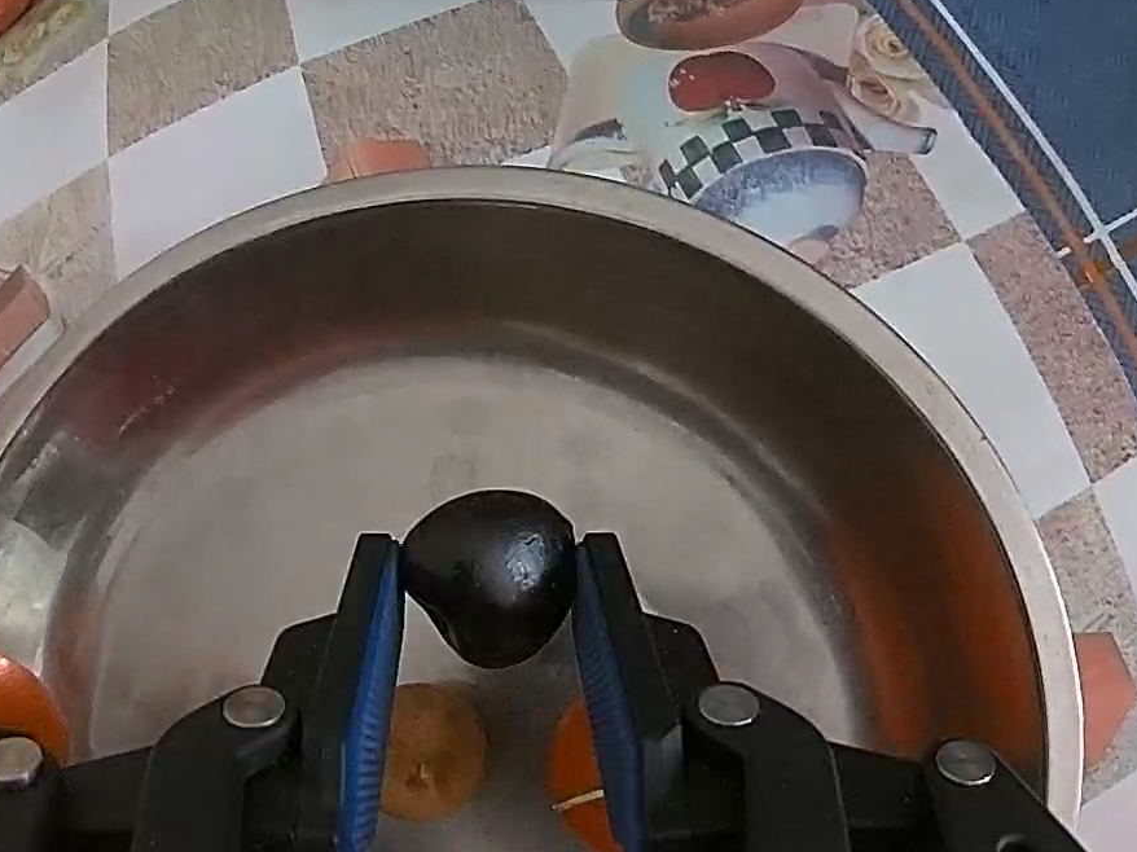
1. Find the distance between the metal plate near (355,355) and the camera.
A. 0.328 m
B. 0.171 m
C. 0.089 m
B
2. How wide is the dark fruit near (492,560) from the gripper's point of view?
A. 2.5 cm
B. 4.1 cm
A
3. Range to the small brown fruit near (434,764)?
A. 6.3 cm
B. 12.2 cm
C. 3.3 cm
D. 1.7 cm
B
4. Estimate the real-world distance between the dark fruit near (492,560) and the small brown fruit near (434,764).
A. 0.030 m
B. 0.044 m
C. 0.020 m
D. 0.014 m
B
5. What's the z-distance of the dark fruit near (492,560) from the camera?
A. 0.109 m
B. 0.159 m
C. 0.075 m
A
